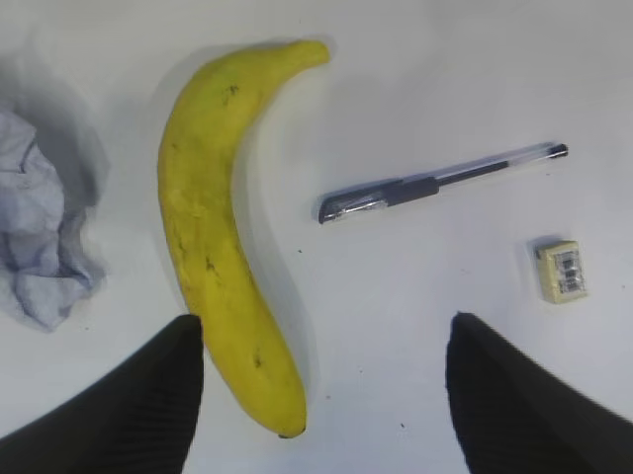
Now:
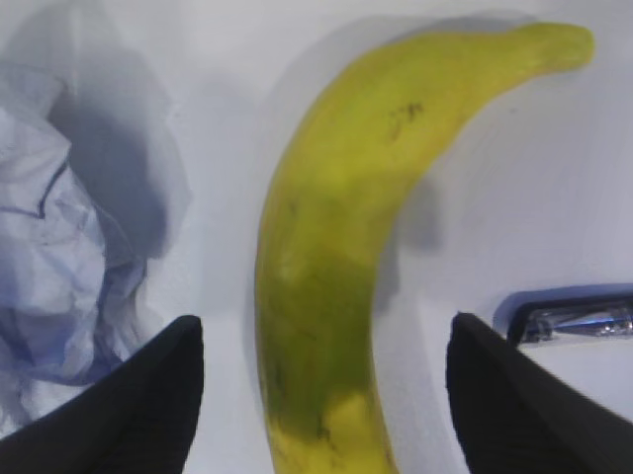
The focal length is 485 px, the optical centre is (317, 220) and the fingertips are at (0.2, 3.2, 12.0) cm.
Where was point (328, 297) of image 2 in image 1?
[203, 193]
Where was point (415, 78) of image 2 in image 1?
[232, 73]
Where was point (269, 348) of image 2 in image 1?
[173, 230]
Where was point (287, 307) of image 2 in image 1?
[180, 201]
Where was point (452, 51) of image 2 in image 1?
[250, 59]
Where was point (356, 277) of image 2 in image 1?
[218, 182]
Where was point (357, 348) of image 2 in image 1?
[224, 220]
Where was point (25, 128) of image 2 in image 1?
[9, 121]
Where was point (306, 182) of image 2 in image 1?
[180, 133]
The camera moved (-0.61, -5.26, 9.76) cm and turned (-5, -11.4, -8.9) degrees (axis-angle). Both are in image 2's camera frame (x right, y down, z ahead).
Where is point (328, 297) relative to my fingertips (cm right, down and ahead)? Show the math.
Match in image 1: (203, 193)
Lens distortion: small
Corrected for the turn = (203, 193) rotated by (5, 11.4, 8.9) degrees = (309, 142)
Disparity in y = 142 − 297 = -155 px
Pixels from centre = 142 − 220 = -78 px
Depth = (focal length × move down − pixels from centre × move ahead) / disparity = (485 × (-5.26) − (-78) × 9.76) / (-155) = (-2551.1 − (-761.28)) / (-155) = -1789.82 / (-155) = 11.5 cm
Right of the camera = (x − centre x) × depth / focal length = (328 − 317) × 11.5 / 485 = 0.3 cm
Down from the camera = (y − centre y) × depth / focal length = (297 − 220) × 11.5 / 485 = 1.8 cm
From the fingertips = (right, down, depth) − fingertips = (0.3, 1.8, 11.5) − (0.2, 3.2, 12.0) = (0.1, -1.4, -0.5) cm
If I closed now, would that point be between the fingertips? maybe
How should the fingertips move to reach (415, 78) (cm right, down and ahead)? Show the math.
Match in image 1: (232, 73)
Lens distortion: small
Corrected for the turn = (232, 73) rotated by (5, 11.4, 8.9) degrees = (355, 23)
Disparity in x = 355 − 415 = -60 px
Pixels from centre = 355 − 317 = 38 px
Depth = (focal length × move right − pixels from centre × move ahead) / disparity = (485 × (-0.61) − 38 × 9.76) / (-60) = (-295.85 − 370.88) / (-60) = -666.73 / (-60) = 11.1 cm
Right of the camera = (x − centre x) × depth / focal length = (415 − 317) × 11.1 / 485 = 2.2 cm
Down from the camera = (y − centre y) × depth / focal length = (78 − 220) × 11.1 / 485 = -3.2 cm
From the fingertips = (right, down, depth) − fingertips = (2.2, -3.2, 11.1) − (0.2, 3.2, 12.0) = (2.0, -6.4, -0.9) cm
If I closed now, would that point be between the fingertips? no
